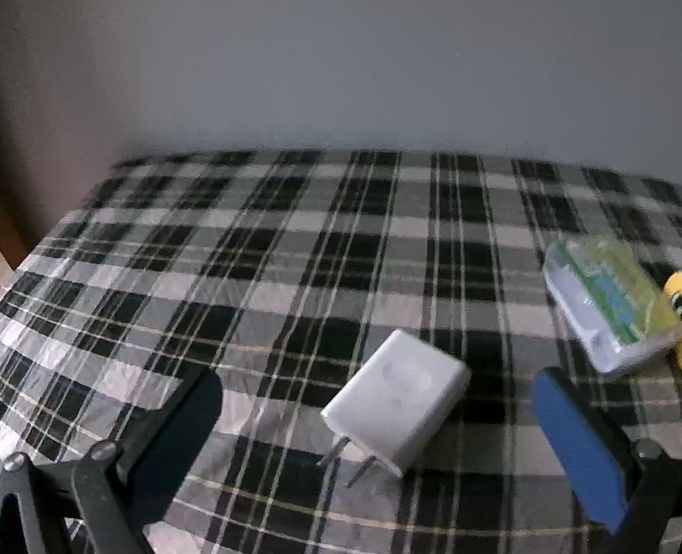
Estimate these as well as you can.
Q1. Find the plaid cloth. Give the pixel, then the depth in millimeters.
A1. (264, 274), 229 mm

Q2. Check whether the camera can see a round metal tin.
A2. No

Q3. Depth of the surface at (534, 160) from the viewer? I need it in millimeters. Leave out the unit.
A3. 296

